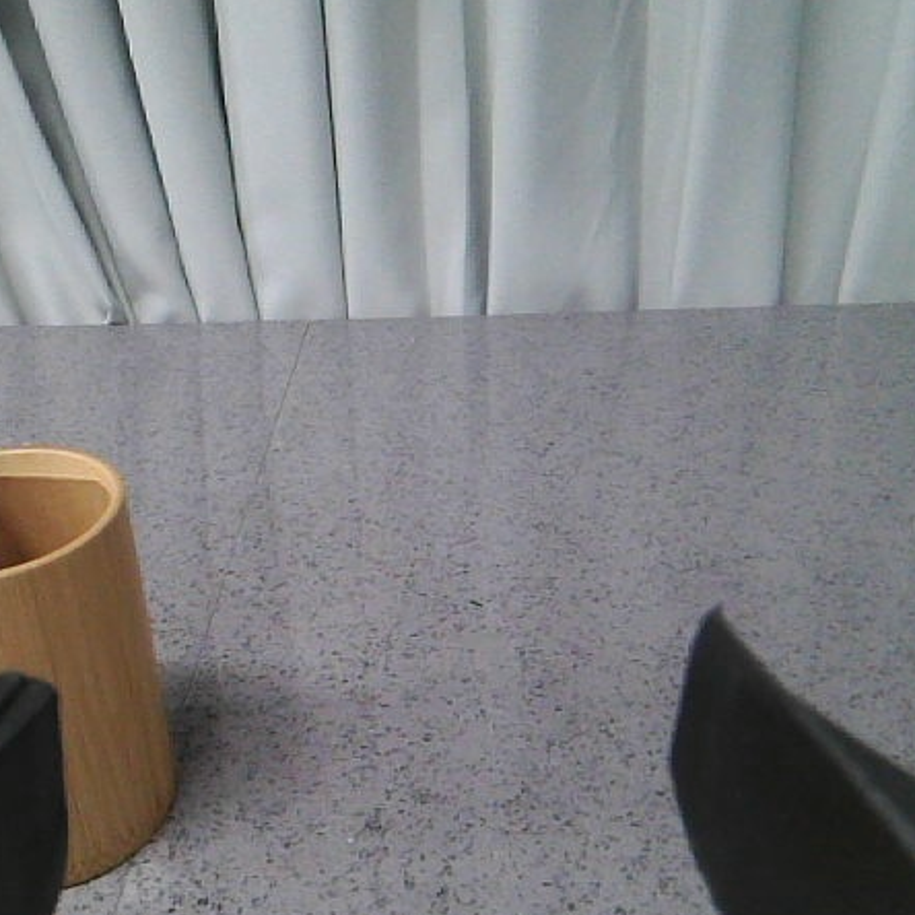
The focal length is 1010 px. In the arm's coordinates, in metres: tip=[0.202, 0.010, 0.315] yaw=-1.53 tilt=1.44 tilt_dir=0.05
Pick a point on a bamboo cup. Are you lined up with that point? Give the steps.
Bamboo cup: pixel (56, 617)
Going straight down, the gripper lands: below the picture
Error right in the picture ≈ -0.099 m
Error up in the picture ≈ 0.156 m
Picture right, in the arm's axes = (cos(yaw), sin(yaw)) = (cos(-1.53), sin(-1.53)) = (0.041, -0.999)
Picture up, in the arm's axes = (-sin(yaw), cos(yaw)) = (0.999, 0.041)
Move = error right × picture right + error up × picture up = -0.099 × (0.041, -0.999) + 0.156 × (0.999, 0.041) = (0.152, 0.105) m
Goal = tip + move = (0.202, 0.010) + (0.152, 0.105) = (0.354, 0.115) m
Length of the move = √(0.152² + 0.105²) = 0.185 m
Lined up (within 0.02 m)? 0.185 ≥ 0.02, so no
